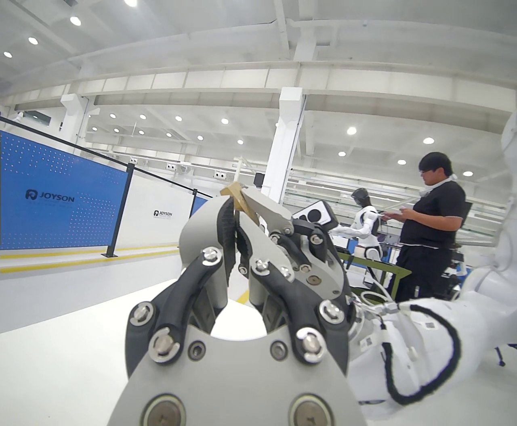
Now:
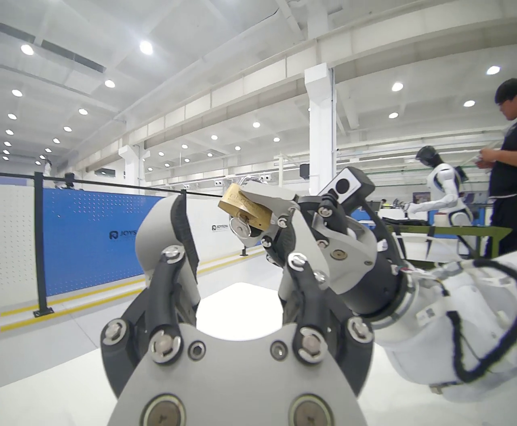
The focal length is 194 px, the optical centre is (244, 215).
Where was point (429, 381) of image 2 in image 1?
[354, 399]
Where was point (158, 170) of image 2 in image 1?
[104, 133]
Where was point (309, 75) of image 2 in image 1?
[285, 93]
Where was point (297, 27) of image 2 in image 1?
[286, 45]
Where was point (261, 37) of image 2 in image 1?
[252, 39]
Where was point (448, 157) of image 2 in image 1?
[374, 201]
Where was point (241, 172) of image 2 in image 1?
[198, 163]
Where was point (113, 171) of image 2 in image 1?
[48, 118]
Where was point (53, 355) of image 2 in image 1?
out of view
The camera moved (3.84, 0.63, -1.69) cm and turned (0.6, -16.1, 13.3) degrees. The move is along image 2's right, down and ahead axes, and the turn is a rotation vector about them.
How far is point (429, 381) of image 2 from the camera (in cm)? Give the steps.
Match in image 1: (354, 399)
Lens distortion: too large to triangulate
Depth ≈ 17.5 cm
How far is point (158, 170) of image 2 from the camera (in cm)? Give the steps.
Match in image 1: (104, 133)
Lens distortion: too large to triangulate
Depth ≈ 733.8 cm
